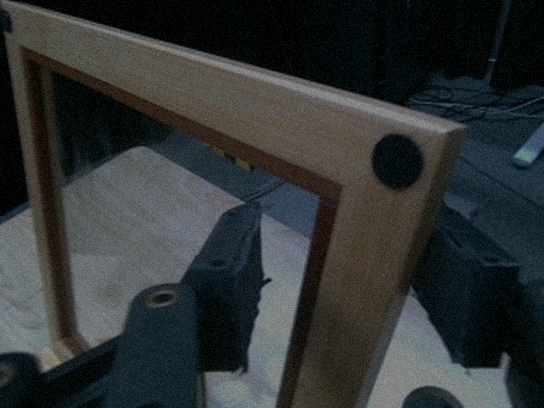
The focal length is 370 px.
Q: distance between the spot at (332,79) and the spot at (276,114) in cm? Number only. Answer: 152.3
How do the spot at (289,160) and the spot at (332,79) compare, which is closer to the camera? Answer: spot at (289,160)
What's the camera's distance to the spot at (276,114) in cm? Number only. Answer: 7.6
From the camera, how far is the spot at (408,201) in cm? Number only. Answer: 6.1
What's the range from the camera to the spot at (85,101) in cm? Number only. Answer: 17.2
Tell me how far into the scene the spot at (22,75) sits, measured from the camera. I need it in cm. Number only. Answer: 19.9
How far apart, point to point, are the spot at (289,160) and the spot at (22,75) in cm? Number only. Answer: 18.8
